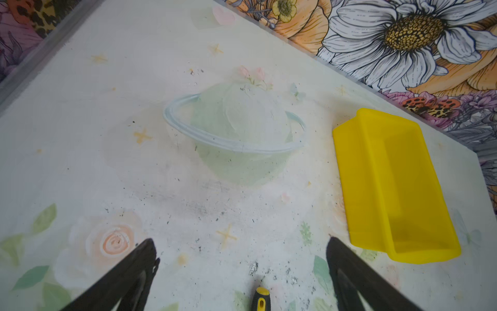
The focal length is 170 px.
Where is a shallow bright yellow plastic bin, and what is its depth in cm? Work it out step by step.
Location: (399, 223)
Edges: (344, 204), (435, 173)
Span in pixels = sqrt((435 - 344)^2 + (204 - 173)^2) = 96 px
True span: about 19.1 cm
Depth = focal length * true span / span in pixels = 170 * 19.1 / 96 = 33.8 cm
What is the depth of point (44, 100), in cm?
23.1
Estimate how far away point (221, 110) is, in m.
0.316
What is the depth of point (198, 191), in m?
0.261
